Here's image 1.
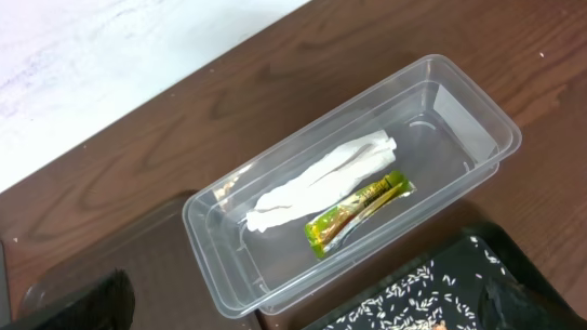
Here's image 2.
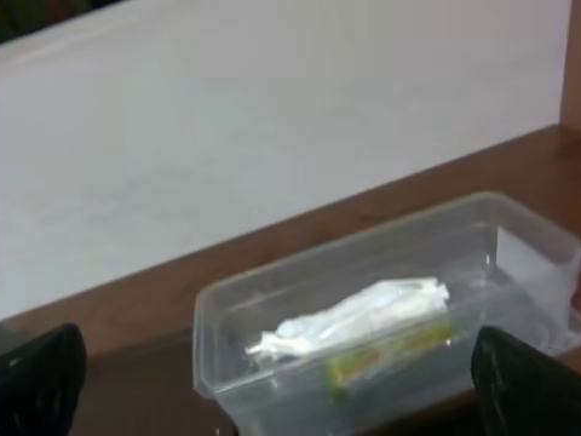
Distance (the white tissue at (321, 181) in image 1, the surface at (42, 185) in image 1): 448mm.
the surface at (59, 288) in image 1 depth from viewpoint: 478mm.
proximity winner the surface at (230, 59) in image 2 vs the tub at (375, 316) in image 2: The tub at (375, 316) in image 2.
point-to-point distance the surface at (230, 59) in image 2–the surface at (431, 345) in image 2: 429mm.
